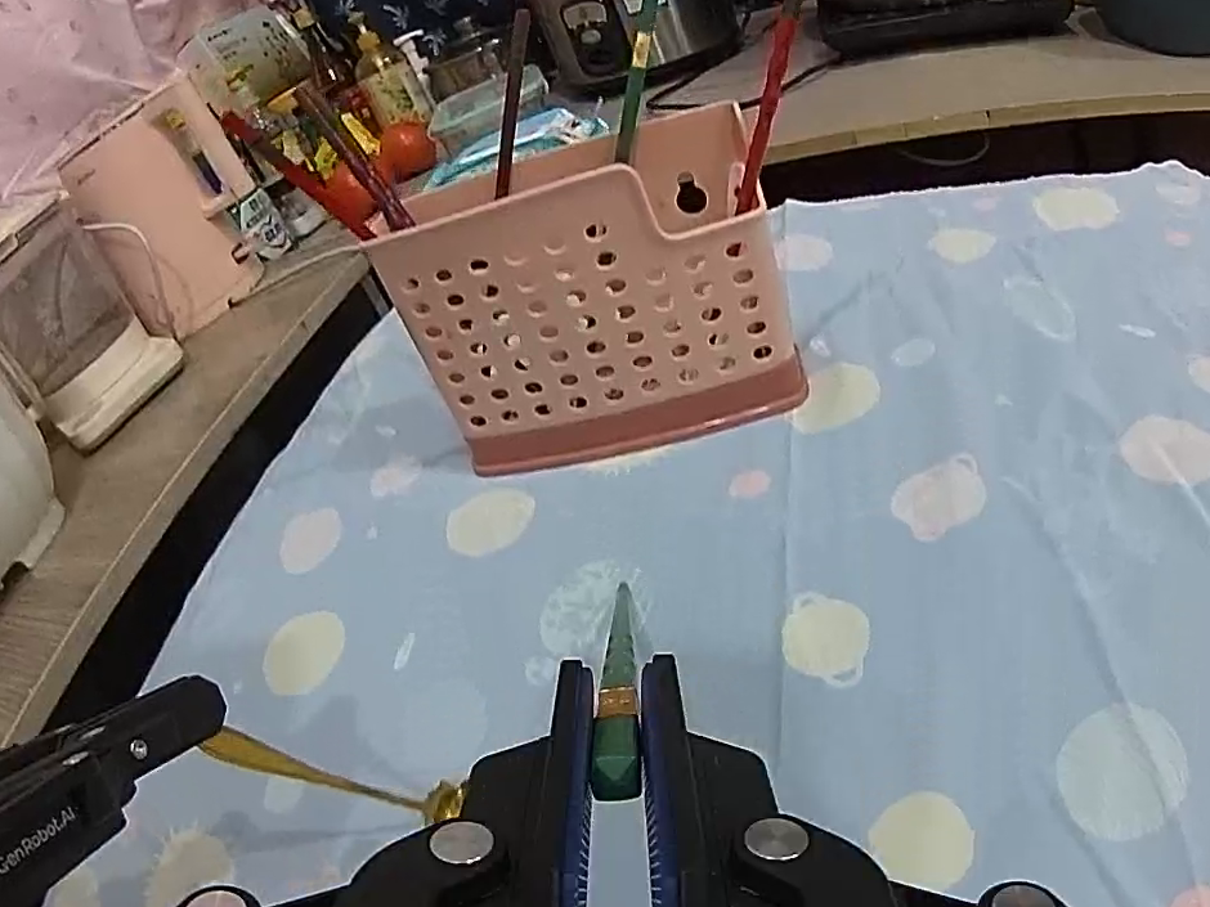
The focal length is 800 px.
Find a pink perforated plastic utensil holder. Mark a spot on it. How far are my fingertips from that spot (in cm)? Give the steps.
Where the fingertips would meet: at (627, 709), depth ≈ 12.9 cm
Pink perforated plastic utensil holder: at (597, 311), depth ≈ 36.1 cm
Forward = object depth − fingertip depth = 36.1 − 12.9 = 23.2 cm
Right of the fingertips ≈ -1.1 cm
Down from the fingertips ≈ -11.8 cm
Distance = √(forward² + right² + down²) = √(23.2² + (-1.1)² + (-11.8)²) = 26.1 cm
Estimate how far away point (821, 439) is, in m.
0.366
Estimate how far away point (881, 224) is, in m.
0.494
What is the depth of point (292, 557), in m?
0.435
